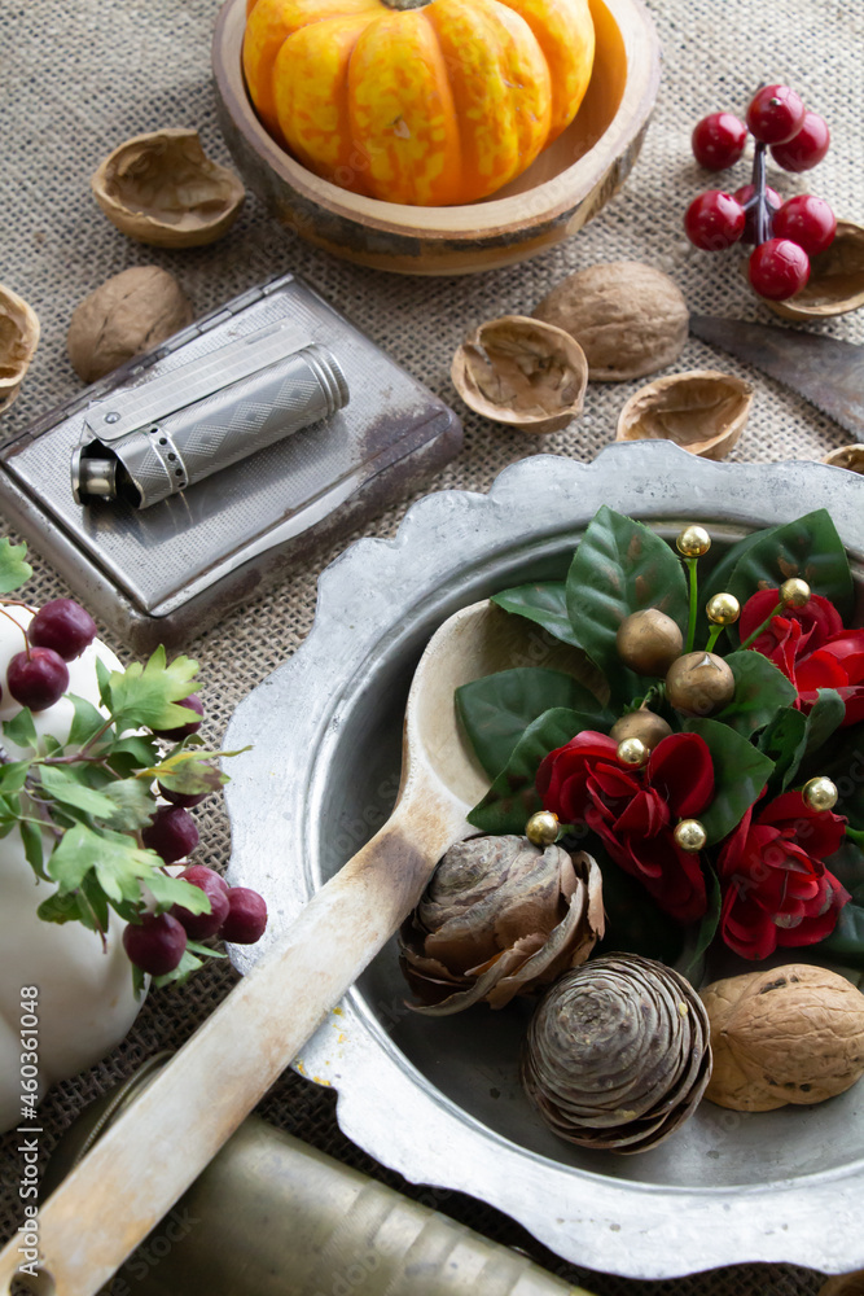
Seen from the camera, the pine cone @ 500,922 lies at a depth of 283 mm.
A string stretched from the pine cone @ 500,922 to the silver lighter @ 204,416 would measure 142 mm.
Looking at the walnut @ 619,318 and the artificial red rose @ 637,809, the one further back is the walnut.
